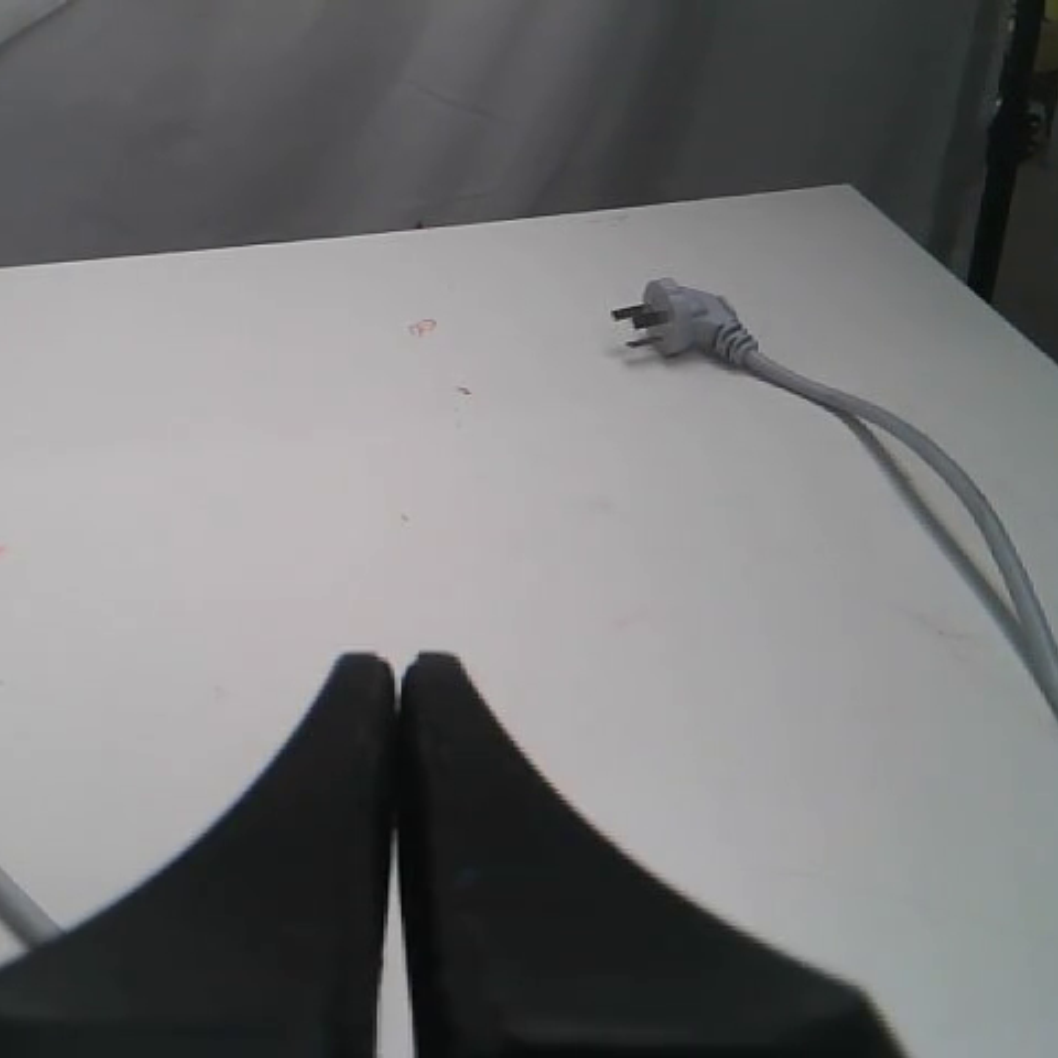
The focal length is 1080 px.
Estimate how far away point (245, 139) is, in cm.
90.9
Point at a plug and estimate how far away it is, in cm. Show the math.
Pixel: (679, 318)
Opposite edges: (626, 306), (754, 340)
Apparent span = sqrt((754 - 626)^2 + (340 - 306)^2) = 132 px
Real span: about 6.0 cm
Distance = focal length * real span / apparent span = 1080 * 6.0 / 132 = 49.1 cm
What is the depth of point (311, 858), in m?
0.075
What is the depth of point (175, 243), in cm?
95.1
